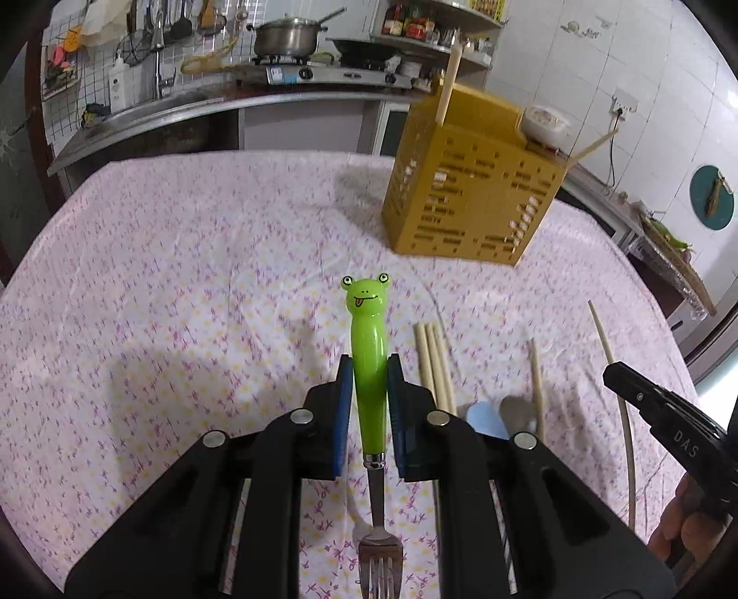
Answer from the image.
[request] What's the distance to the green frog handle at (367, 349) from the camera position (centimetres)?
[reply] Depth: 11.7 centimetres.
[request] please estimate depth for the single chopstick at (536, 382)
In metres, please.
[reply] About 0.195 metres from the camera.
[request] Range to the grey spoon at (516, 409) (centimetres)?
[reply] The grey spoon at (516, 409) sits about 17.8 centimetres away.
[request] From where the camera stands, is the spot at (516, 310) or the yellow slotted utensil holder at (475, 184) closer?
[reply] That would be the yellow slotted utensil holder at (475, 184).
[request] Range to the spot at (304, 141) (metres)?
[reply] I'd estimate 0.953 metres.
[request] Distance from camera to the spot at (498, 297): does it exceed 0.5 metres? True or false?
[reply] false
